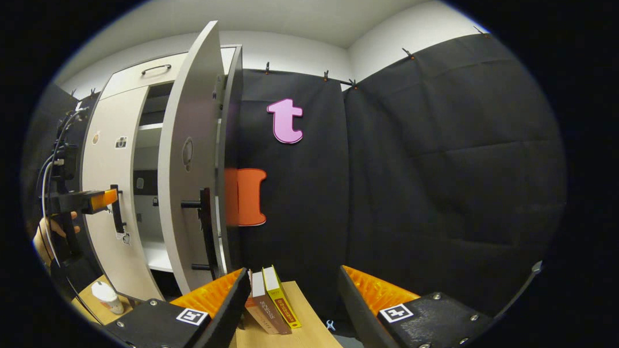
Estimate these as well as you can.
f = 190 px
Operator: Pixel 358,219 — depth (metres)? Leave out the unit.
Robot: 1.011
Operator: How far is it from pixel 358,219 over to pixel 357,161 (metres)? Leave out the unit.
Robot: 0.390
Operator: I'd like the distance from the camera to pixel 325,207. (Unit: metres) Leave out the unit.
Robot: 1.012
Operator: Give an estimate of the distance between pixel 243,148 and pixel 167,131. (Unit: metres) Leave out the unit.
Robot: 0.768
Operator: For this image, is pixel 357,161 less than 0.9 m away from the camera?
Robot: no
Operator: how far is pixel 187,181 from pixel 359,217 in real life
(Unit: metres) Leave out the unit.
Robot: 0.957
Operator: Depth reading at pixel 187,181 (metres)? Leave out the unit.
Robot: 0.214
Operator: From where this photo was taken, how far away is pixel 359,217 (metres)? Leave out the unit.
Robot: 1.007
